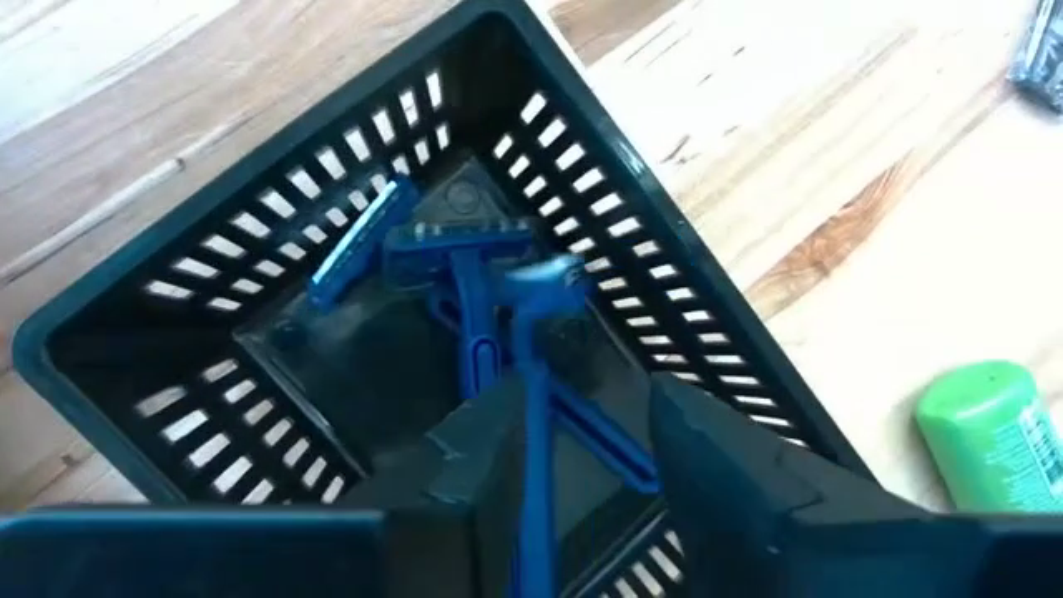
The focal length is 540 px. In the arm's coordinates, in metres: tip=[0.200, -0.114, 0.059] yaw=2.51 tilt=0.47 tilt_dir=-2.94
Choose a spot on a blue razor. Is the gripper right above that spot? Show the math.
Blue razor: at (490, 333)
Going straight down, the gripper lands at: (538, 378)
Error right in the image ≈ -0.013 m
Error up in the image ≈ 0.011 m
Image right, in the arm's axes = (cos(yaw), sin(yaw)) = (cos(2.51), sin(2.51)) = (-0.807, 0.590)
Image up, in the arm's axes = (-sin(yaw), cos(yaw)) = (-0.590, -0.807)
Move = error right × image right + error up × image up = -0.013 × (-0.807, 0.590) + 0.011 × (-0.590, -0.807) = (0.004, -0.017) m
Target = tip + move = (0.200, -0.114) + (0.004, -0.017) = (0.204, -0.131) m
Length of the move = √(0.004² + (-0.017)²) = 0.017 m
Lined up (within 0.02 m)? 0.017 < 0.02, so yes
